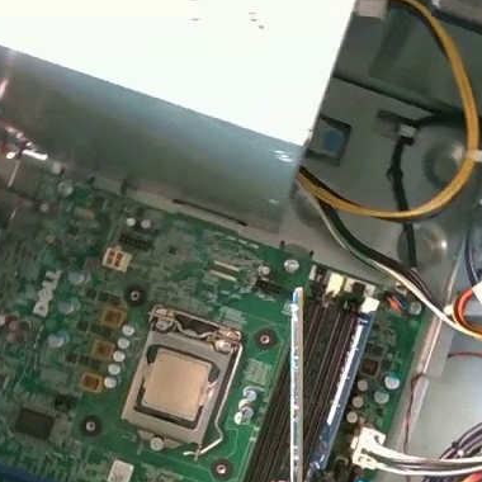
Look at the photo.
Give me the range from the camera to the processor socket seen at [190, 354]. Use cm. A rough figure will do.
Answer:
27 cm
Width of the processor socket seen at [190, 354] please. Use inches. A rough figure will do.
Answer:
2 in
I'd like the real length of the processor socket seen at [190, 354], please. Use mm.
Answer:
71 mm
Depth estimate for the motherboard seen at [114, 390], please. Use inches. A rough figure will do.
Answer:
11 in
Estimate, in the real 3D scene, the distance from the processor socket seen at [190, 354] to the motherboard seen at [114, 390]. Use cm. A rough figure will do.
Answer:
5 cm
